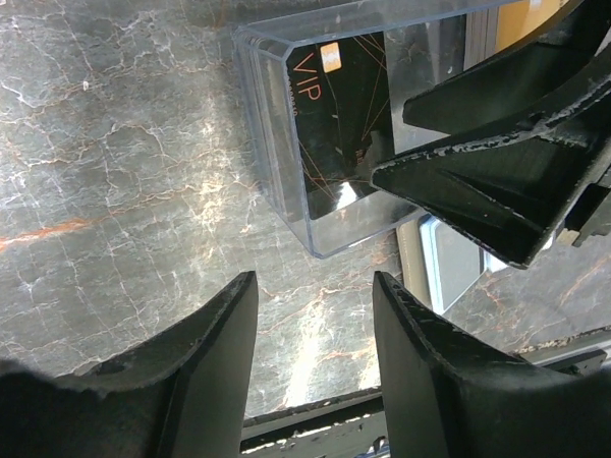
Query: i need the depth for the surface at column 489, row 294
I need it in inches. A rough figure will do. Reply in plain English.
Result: Its depth is about 16 inches.
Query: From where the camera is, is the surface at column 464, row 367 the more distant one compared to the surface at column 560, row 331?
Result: nope
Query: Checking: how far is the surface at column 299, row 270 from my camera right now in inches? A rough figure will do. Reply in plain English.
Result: Looks like 11 inches.
